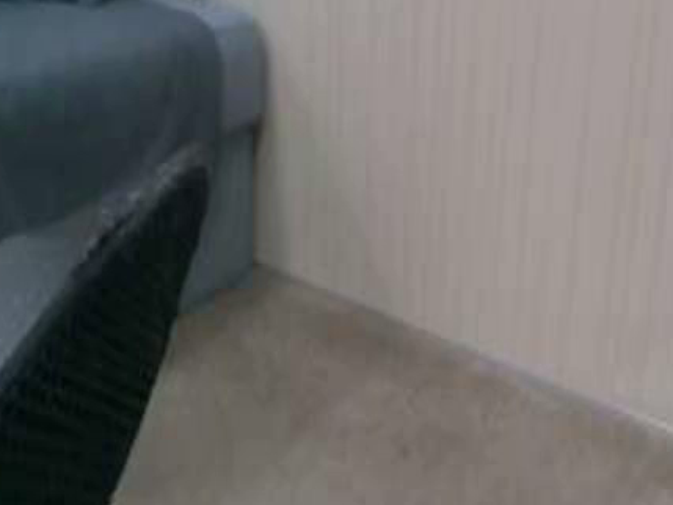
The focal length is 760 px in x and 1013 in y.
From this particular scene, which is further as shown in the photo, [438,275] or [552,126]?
[438,275]

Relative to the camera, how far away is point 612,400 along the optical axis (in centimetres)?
87.2

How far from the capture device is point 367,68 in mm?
951

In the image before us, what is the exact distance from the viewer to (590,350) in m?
0.872

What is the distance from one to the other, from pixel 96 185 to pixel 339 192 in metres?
0.318

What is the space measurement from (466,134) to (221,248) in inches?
14.24

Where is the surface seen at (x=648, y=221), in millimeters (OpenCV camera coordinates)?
(335, -23, 787)

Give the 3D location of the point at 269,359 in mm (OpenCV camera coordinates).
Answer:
(-78, 95, 969)

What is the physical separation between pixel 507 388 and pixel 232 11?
504 millimetres

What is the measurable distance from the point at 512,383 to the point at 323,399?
0.740 ft

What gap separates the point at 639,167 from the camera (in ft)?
2.546

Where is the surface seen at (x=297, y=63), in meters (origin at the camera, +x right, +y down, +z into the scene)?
(-0.050, -0.186, 1.016)

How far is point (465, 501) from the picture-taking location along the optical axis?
2.533 feet

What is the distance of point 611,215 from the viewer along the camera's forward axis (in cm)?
81.1

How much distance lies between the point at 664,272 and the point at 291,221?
0.517 m

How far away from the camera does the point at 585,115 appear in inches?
31.41

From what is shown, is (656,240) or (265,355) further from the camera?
(265,355)

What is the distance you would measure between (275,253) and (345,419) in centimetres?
30.7

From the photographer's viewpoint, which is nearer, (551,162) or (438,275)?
(551,162)

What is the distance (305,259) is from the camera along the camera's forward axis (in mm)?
1101

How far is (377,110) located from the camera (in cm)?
96.1
